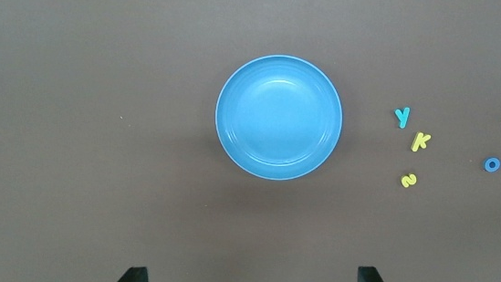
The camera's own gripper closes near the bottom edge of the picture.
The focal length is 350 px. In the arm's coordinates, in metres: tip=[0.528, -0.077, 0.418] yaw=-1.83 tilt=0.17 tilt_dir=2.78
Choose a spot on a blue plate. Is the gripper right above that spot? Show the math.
Blue plate: pixel (279, 117)
Where the gripper would land: (274, 113)
Gap right in the image ≈ 0.008 m
Gap up in the image ≈ -0.006 m
Image right, in the arm's axes = (cos(yaw), sin(yaw)) = (cos(-1.83), sin(-1.83)) = (-0.256, -0.967)
Image up, in the arm's axes = (-sin(yaw), cos(yaw)) = (0.967, -0.256)
Move = gap right · image right + gap up · image up = 0.008 · (-0.256, -0.967) + (-0.006) · (0.967, -0.256) = (-0.008, -0.006) m
New position = tip + move = (0.528, -0.077) + (-0.008, -0.006) = (0.520, -0.083) m
Length of the move = √((-0.008)² + (-0.006)²) = 0.010 m
Lined up (within 0.02 m)? 0.010 < 0.02, so yes
